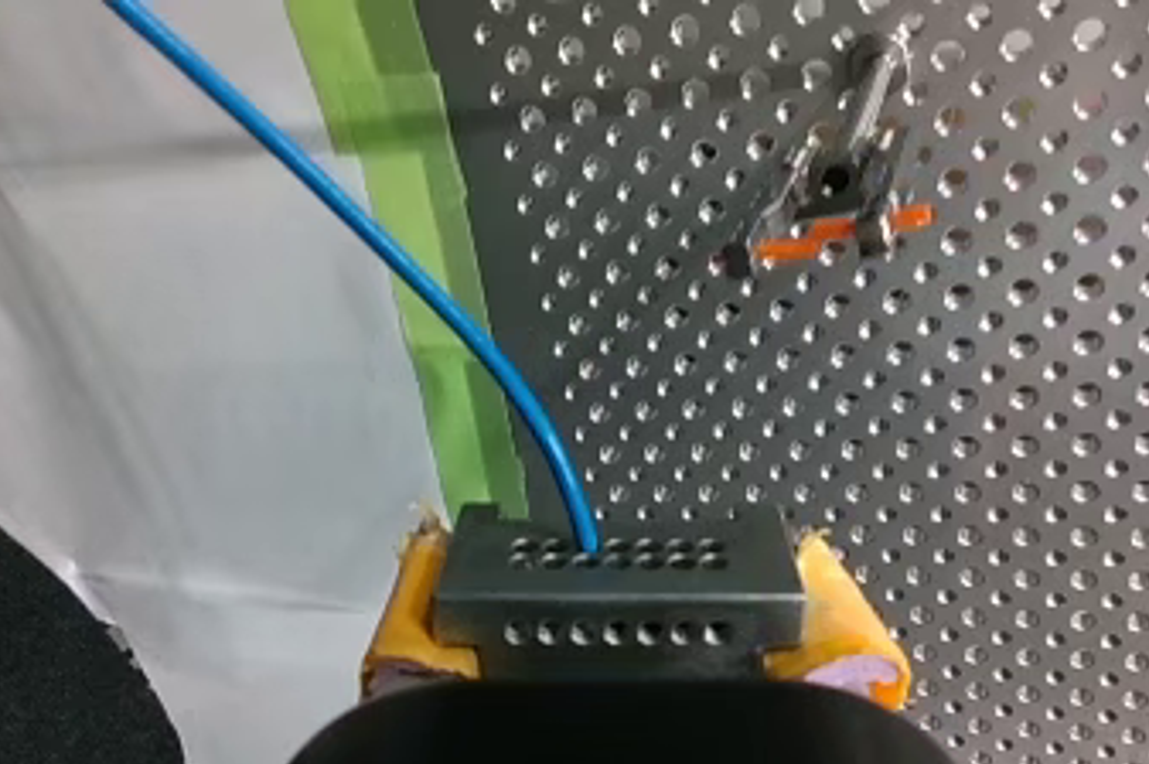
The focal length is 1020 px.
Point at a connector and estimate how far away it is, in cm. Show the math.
Pixel: (618, 564)
Opposite edges: (434, 591), (802, 591)
Size in the image = 802 - 434 = 368 px
True size: about 4.0 cm
Distance = focal length * true size / size in the image = 1020 * 4.0 / 368 = 11.1 cm
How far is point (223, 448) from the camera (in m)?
0.51
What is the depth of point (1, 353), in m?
0.53
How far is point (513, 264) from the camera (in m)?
0.40
